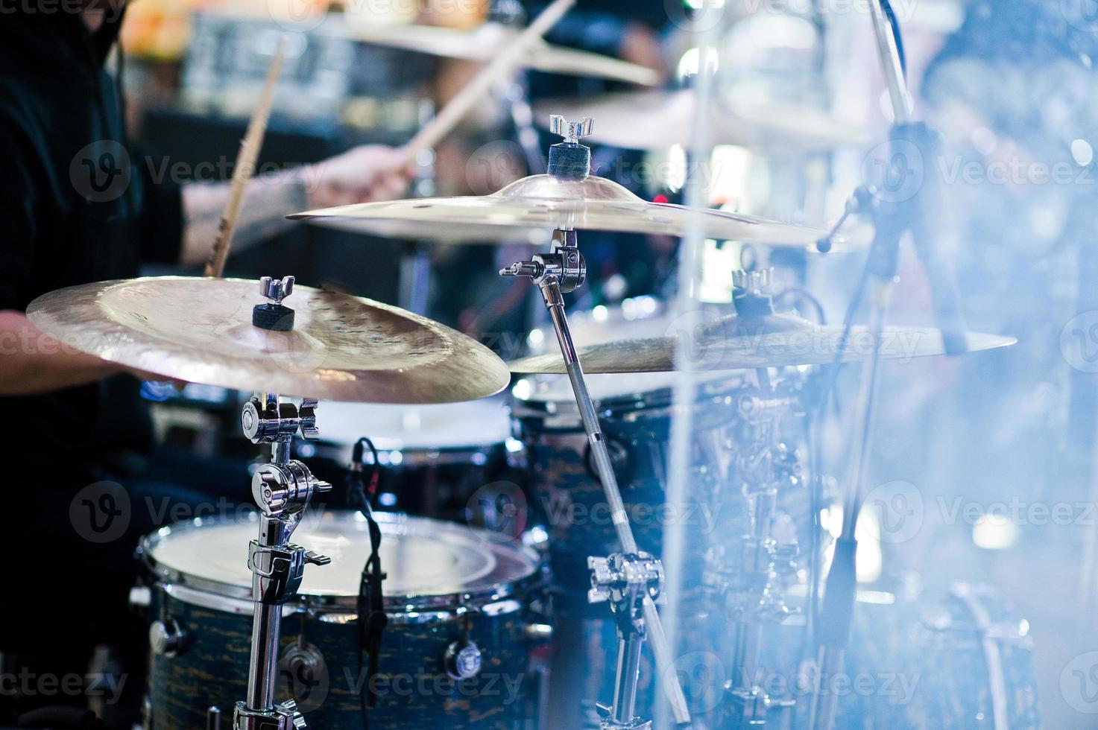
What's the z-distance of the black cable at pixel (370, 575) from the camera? The camera is 1.299 metres from the black cable at pixel (370, 575).
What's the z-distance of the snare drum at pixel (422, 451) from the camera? The camera is 1.760 metres from the snare drum at pixel (422, 451).
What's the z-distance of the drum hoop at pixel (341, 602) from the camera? The camera is 1.295 metres from the drum hoop at pixel (341, 602).
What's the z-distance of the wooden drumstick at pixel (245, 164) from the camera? The camera is 1.500 metres from the wooden drumstick at pixel (245, 164).
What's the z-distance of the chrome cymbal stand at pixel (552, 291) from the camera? The camera is 1.246 metres from the chrome cymbal stand at pixel (552, 291).
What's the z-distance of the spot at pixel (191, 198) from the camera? The camera is 1.934 metres from the spot at pixel (191, 198).
